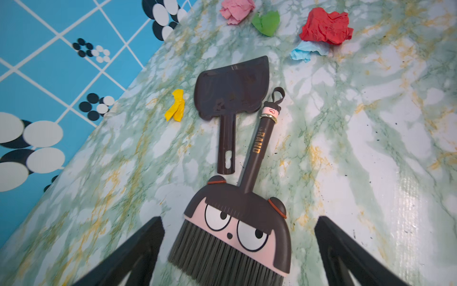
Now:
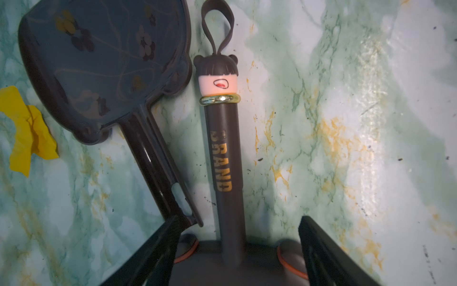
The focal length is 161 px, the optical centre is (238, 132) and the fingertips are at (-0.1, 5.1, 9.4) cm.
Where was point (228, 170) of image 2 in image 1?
[261, 144]
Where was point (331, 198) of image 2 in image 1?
[306, 184]
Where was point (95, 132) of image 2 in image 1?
[208, 115]
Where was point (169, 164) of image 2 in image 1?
[232, 138]
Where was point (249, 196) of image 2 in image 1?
[263, 169]
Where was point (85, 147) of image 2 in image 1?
[195, 121]
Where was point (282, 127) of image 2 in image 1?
[291, 142]
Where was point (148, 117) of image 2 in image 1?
[234, 117]
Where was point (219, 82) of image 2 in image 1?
[271, 110]
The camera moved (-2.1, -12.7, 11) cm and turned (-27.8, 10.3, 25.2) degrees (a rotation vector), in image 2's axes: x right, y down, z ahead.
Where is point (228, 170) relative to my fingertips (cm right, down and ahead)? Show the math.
Match in image 1: (261, 144)
Lens distortion: small
With the camera's turn undone = (261, 144) rotated by (27.8, -10.3, -25.2) degrees = (218, 59)
Disparity in y = 59 − 170 = -111 px
Pixels from centre = 59 − 132 = -73 px
Depth = (focal length × move down − pixels from centre × move ahead) / disparity = (161 × (-12.7) − (-73) × 11) / (-111) = (-2044.7 − (-803)) / (-111) = -1241.7 / (-111) = 11.2 cm
Right of the camera = (x − centre x) × depth / focal length = (228 − 238) × 11.2 / 161 = -0.7 cm
Down from the camera = (y − centre y) × depth / focal length = (170 − 132) × 11.2 / 161 = 2.6 cm
From the fingertips = (right, down, depth) − fingertips = (-0.7, 2.6, 11.2) − (-0.1, 5.1, 9.4) = (-0.6, -2.5, 1.8) cm
If I closed now, would that point be between the fingertips? no
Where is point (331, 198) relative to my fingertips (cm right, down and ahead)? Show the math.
Match in image 1: (306, 184)
Lens distortion: small
With the camera's turn undone = (306, 184) rotated by (27.8, -10.3, -25.2) degrees = (272, 80)
Disparity in y = 80 − 198 = -118 px
Pixels from centre = 80 − 132 = -52 px
Depth = (focal length × move down − pixels from centre × move ahead) / disparity = (161 × (-12.7) − (-52) × 11) / (-118) = (-2044.7 − (-572)) / (-118) = -1472.7 / (-118) = 12.5 cm
Right of the camera ≈ 7.2 cm
Down from the camera ≈ 4.8 cm
From the fingertips = (right, down, depth) − fingertips = (7.2, 4.8, 12.5) − (-0.1, 5.1, 9.4) = (7.3, -0.3, 3.1) cm
If I closed now, would that point be between the fingertips? no
